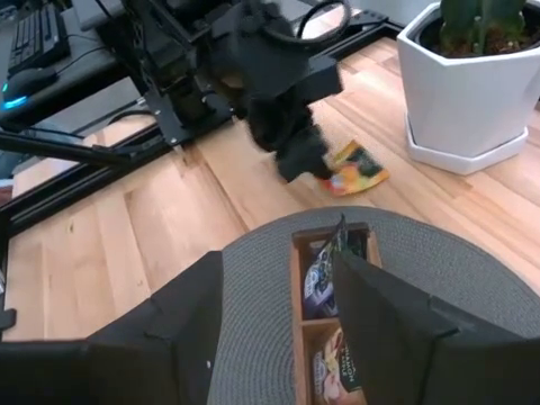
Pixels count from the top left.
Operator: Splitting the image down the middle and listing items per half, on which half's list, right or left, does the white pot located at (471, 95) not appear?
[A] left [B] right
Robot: A
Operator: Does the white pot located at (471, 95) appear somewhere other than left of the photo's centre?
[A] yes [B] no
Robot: A
